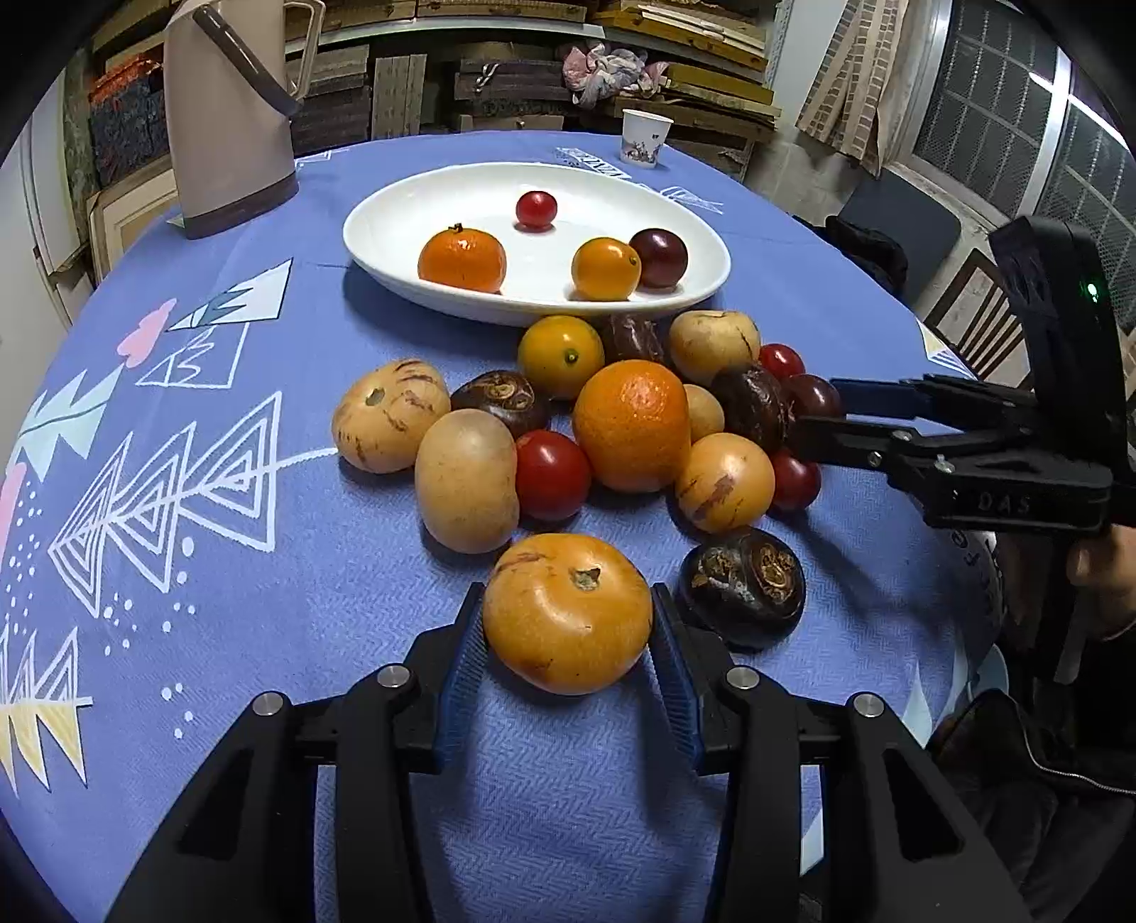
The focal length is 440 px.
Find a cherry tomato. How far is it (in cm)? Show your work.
Pixel: (554, 472)
Opposite edges: (553, 432), (553, 520)
Span in pixels = 520 - 432 = 88 px
Physical span ≈ 2.9 cm
Distance from the camera = focal length · physical span / span in pixels = 440 · 2.9 / 88 = 14.5 cm
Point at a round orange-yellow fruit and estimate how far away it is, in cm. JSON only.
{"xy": [629, 414], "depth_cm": 13.9}
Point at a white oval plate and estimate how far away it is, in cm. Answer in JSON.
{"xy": [388, 228], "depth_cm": 24.9}
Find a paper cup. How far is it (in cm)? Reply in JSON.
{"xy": [645, 129], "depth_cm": 44.5}
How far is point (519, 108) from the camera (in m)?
1.018
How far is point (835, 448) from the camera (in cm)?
14.2
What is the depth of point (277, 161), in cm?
30.2
